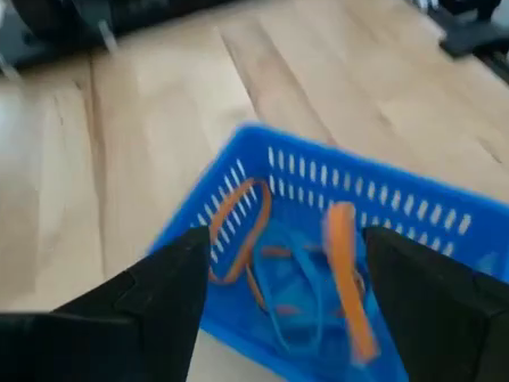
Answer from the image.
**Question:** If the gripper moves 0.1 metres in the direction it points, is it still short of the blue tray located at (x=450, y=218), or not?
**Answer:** no

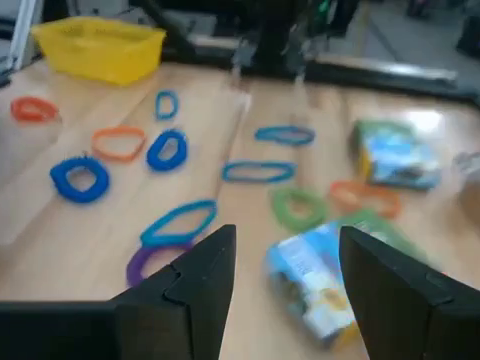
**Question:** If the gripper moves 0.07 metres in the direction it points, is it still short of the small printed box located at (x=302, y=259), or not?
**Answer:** yes

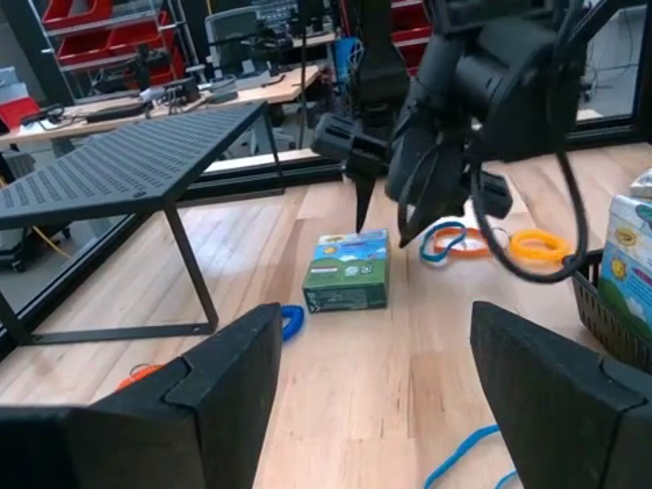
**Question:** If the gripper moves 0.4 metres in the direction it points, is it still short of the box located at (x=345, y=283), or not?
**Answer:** no

